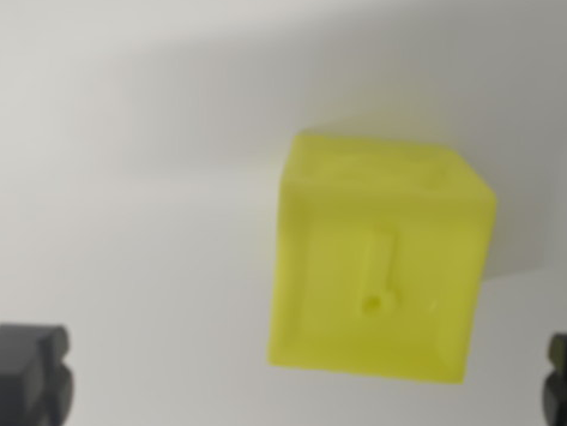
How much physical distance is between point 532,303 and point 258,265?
9.9cm

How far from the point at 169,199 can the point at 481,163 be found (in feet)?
0.347

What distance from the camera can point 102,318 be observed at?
0.738ft

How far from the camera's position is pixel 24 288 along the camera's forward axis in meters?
0.222

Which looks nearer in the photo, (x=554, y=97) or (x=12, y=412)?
(x=12, y=412)

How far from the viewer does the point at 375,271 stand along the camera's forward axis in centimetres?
15.7

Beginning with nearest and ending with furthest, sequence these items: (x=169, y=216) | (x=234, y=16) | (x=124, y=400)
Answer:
1. (x=234, y=16)
2. (x=169, y=216)
3. (x=124, y=400)

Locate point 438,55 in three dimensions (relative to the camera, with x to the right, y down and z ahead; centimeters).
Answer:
(4.9, -5.0, 18.8)

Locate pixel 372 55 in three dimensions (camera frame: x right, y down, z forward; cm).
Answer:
(2.8, -5.0, 18.9)

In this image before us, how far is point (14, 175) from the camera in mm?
209

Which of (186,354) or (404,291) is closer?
(404,291)

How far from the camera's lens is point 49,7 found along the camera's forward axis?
19.0 centimetres

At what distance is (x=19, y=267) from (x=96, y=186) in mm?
42

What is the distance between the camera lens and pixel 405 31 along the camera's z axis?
7.33 inches

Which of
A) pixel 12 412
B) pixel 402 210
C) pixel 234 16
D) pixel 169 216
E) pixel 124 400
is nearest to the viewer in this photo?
pixel 12 412

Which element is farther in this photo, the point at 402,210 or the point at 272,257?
the point at 272,257

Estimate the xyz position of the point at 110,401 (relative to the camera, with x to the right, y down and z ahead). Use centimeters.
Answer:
(-6.4, 7.0, 23.6)

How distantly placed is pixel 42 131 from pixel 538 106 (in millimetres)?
162

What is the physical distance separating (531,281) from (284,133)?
101 millimetres

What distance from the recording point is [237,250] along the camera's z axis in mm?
214

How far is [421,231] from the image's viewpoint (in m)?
0.152

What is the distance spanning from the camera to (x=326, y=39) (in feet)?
0.618

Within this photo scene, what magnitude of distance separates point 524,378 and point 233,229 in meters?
0.121
